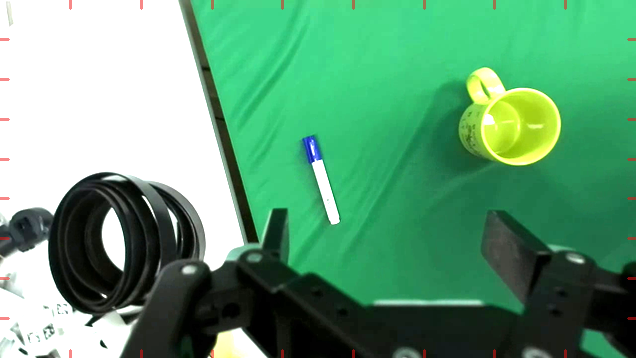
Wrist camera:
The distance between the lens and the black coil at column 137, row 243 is 19.6 in.
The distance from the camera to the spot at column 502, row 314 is 3.7 in.
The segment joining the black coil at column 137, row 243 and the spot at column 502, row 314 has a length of 19.9 in.
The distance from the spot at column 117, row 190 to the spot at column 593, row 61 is 26.2 in.
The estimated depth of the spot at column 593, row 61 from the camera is 18.8 in.
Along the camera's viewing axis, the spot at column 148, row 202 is 20.4 in out.
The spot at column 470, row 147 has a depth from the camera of 18.6 in.
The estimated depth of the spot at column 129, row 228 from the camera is 19.5 in.
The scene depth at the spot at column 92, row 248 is 22.1 in.
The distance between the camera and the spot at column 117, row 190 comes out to 20.2 in.
